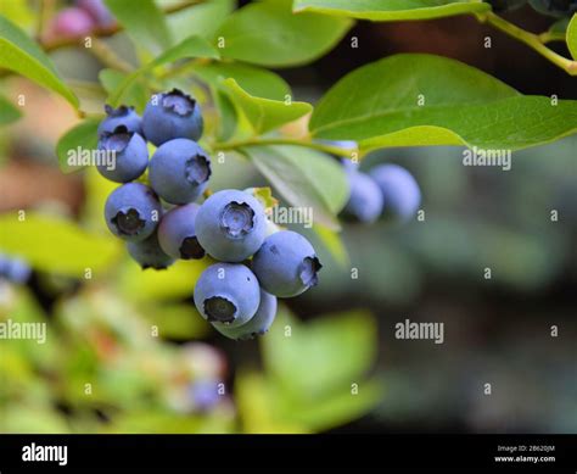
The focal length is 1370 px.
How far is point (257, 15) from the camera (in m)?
0.339
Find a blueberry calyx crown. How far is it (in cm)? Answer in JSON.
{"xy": [237, 219], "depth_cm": 26.8}
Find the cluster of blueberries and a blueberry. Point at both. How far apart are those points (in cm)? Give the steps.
Cluster of blueberries: pixel (195, 223), depth ≈ 27.5 cm
Blueberry: pixel (231, 226), depth ≈ 26.6 cm
Difference in the image plane ≈ 0.8 cm
Depth difference = 27.5 − 26.6 = 0.9 cm
Straight-line distance = √(difference in the image plane² + depth difference²) = √(0.8² + 0.9²) = 1.2 cm
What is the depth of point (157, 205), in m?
0.285
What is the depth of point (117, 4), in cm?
33.4
